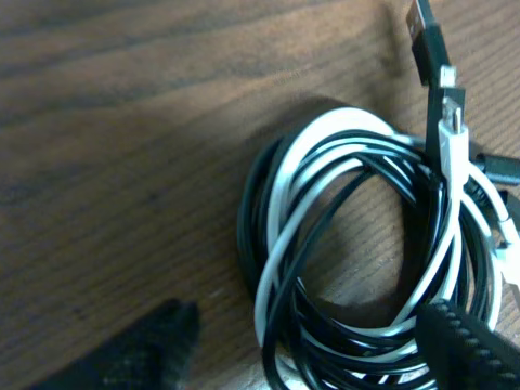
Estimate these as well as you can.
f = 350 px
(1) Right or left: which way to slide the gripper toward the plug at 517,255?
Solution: Right.
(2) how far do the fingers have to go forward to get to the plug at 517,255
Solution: 3.0 cm ahead.
